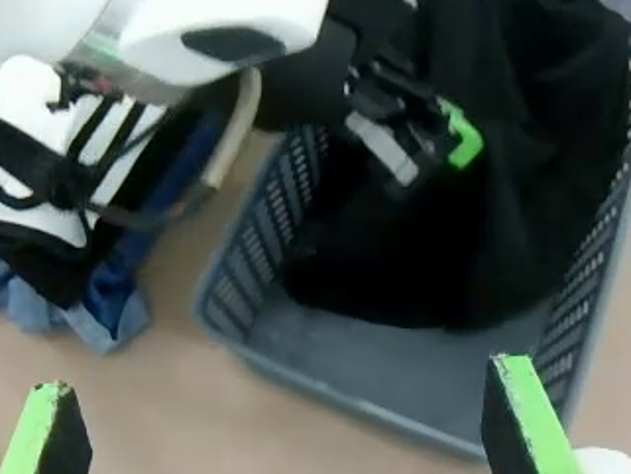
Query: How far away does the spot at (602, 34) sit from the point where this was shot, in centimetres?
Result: Roughly 44.9 cm.
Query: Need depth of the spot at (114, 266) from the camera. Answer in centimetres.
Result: Roughly 50.1 cm.
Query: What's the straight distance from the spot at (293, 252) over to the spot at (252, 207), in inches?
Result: Roughly 3.7 in.
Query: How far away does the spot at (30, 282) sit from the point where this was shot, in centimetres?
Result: Roughly 47.9 cm.
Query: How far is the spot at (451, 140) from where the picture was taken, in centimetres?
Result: Roughly 30.6 cm.
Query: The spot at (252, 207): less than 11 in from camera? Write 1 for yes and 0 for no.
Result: 0
